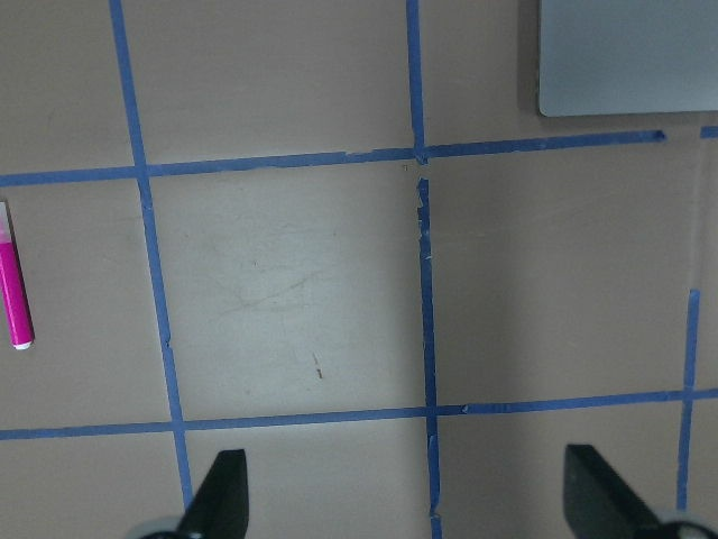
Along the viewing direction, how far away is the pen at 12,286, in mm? 460 millimeters
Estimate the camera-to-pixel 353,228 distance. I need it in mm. 455 millimeters
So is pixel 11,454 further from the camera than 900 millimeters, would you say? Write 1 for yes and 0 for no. 0
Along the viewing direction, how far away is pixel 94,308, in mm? 470 millimeters
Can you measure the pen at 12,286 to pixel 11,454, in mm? 171 millimeters
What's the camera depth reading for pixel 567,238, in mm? 456 millimeters
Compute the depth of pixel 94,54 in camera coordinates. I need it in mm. 426 millimeters
